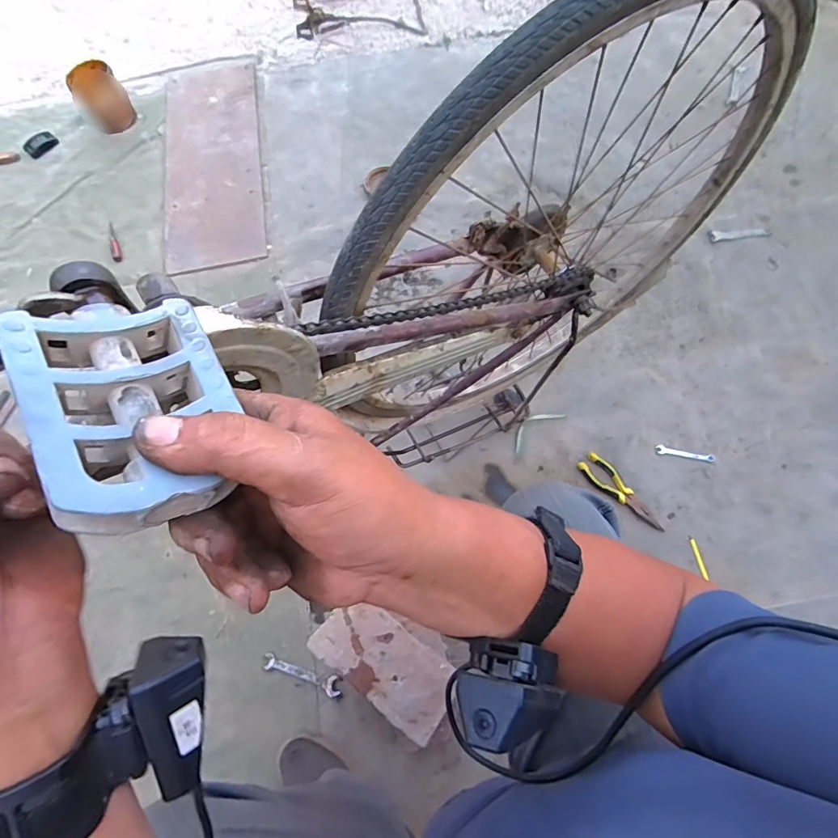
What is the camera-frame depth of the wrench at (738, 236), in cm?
112.4
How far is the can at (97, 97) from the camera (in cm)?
129.0
